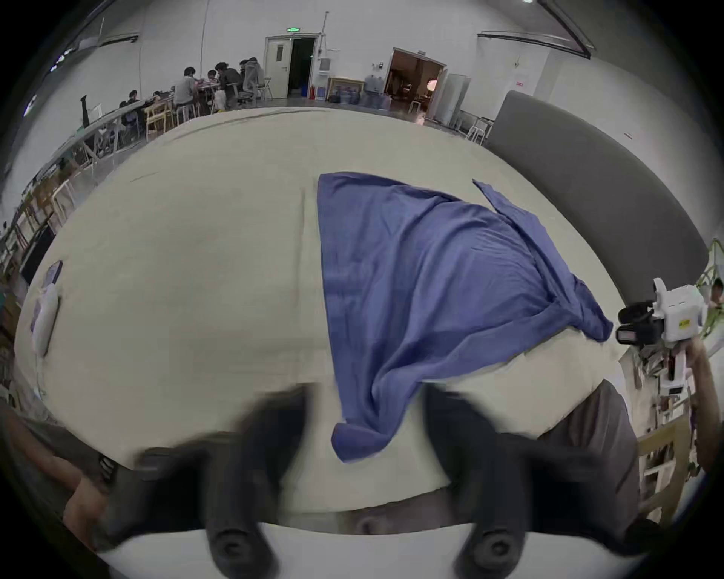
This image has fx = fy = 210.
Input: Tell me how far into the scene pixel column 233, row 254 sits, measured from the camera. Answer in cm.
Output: 22.1 centimetres
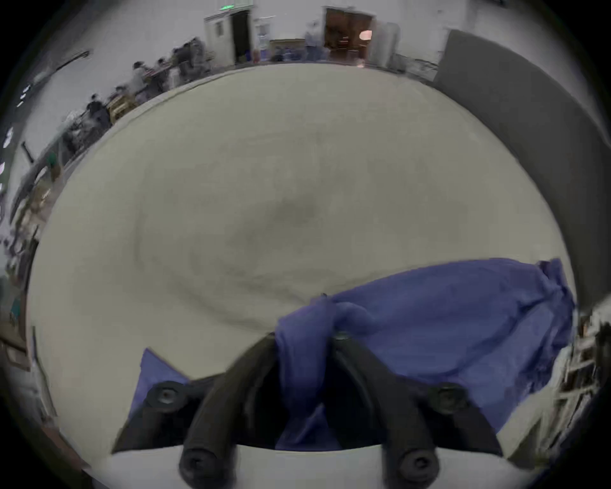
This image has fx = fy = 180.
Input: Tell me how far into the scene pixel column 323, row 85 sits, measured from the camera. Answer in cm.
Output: 31.9 centimetres
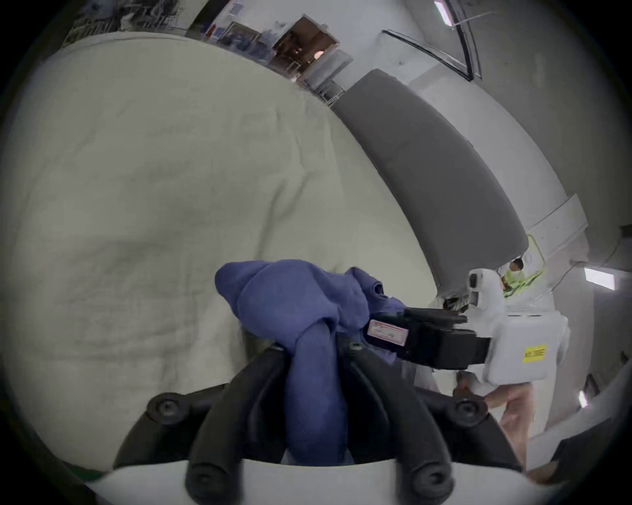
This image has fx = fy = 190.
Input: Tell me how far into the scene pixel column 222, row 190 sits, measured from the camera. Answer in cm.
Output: 20.3 centimetres
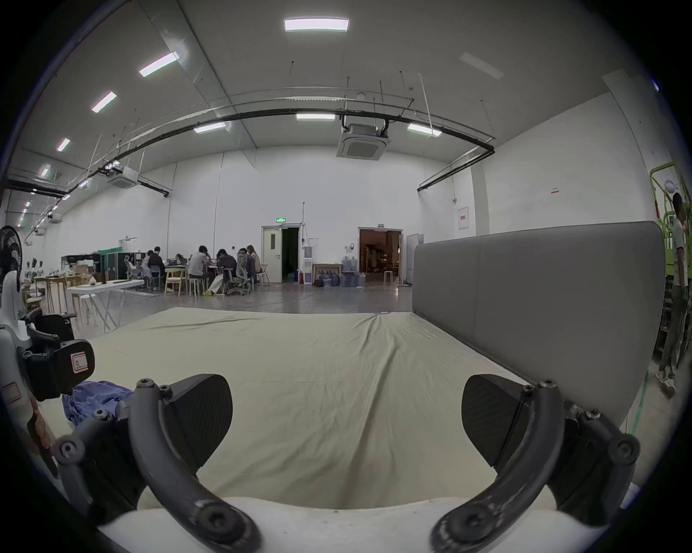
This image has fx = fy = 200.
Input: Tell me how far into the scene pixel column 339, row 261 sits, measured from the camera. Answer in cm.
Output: 725.5 centimetres
